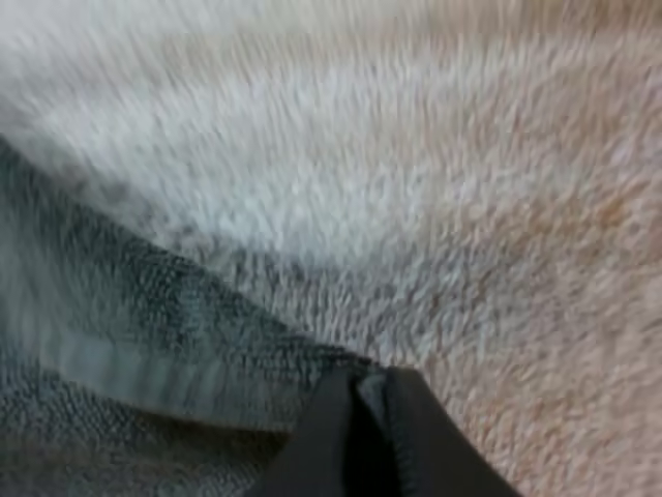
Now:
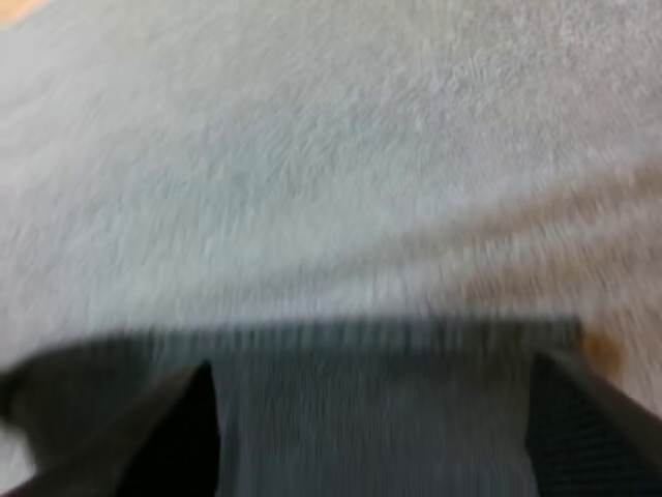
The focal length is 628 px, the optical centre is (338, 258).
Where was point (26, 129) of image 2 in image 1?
out of view
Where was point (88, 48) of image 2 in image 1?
out of view
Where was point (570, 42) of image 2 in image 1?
out of view
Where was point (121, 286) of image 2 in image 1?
out of view
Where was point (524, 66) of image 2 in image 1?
out of view
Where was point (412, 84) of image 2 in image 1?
out of view
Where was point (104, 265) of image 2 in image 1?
out of view
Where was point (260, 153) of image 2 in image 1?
out of view
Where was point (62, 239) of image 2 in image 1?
out of view
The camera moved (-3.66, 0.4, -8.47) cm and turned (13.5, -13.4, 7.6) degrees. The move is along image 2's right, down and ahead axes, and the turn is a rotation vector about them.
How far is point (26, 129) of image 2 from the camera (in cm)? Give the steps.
Match in image 1: out of view, so can't triangulate
Depth by eye: about 37.6 cm
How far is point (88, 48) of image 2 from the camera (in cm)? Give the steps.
Match in image 1: out of view, so can't triangulate
Depth by eye: about 36.8 cm
